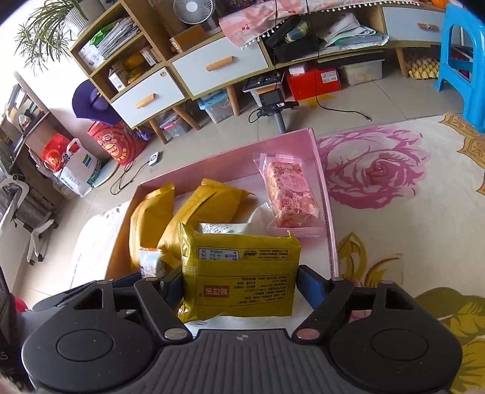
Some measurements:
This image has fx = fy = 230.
Measured in 3D, the distance from the pink snack at pixel (288, 194) to the flowery cloth at pixel (379, 170) is 11.2 centimeters.
From the image, the width of the big yellow pack at pixel (239, 273) is estimated at 6.3 centimeters.
